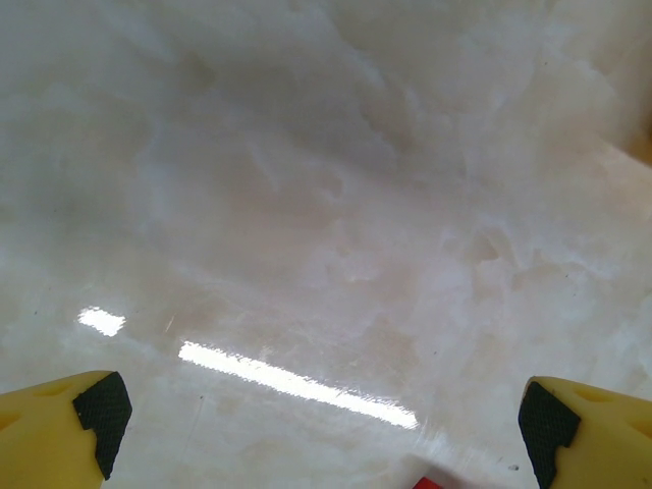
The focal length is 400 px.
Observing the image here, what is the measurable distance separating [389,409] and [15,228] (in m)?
0.151

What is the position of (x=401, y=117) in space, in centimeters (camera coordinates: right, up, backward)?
(2.9, 4.5, -13.8)

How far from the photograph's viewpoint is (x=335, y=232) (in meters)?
0.144

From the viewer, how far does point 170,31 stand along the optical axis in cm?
12.0

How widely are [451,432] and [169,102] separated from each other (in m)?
0.172

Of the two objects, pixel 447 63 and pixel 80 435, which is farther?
pixel 447 63

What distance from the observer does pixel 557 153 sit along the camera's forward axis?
152 millimetres

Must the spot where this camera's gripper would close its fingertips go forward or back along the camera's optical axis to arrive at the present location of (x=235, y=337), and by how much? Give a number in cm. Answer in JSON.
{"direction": "forward", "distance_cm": 5.3}

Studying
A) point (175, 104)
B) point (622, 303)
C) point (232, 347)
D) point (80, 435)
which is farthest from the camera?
point (622, 303)

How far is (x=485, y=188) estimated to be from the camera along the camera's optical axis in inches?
5.92

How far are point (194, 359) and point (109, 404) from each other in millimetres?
59

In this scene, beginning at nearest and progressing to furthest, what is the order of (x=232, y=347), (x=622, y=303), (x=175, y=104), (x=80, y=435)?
(x=80, y=435) → (x=175, y=104) → (x=232, y=347) → (x=622, y=303)

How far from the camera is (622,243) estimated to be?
16.7 centimetres

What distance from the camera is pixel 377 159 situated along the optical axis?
14.1 cm

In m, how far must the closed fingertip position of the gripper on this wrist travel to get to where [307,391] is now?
0.068

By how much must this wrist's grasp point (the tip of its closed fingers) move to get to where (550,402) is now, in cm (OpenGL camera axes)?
(4.7, 0.2, 1.1)

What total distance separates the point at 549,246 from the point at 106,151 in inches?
6.57

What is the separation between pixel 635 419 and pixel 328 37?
0.126 meters

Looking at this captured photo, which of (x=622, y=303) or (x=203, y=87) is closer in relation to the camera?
(x=203, y=87)

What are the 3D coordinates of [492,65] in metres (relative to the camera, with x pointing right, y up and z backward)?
(0.061, 0.064, -0.140)

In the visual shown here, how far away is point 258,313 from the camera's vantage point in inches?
5.76

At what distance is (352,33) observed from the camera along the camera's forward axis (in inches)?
5.08

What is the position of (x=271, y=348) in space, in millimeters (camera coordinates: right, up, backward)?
(-18, -38, -151)

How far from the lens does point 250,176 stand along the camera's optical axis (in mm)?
134

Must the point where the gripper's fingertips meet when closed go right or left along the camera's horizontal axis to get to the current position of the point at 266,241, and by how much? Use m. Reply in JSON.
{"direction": "left", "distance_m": 0.019}

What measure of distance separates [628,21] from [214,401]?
0.680 feet

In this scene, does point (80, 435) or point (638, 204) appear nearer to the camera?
point (80, 435)
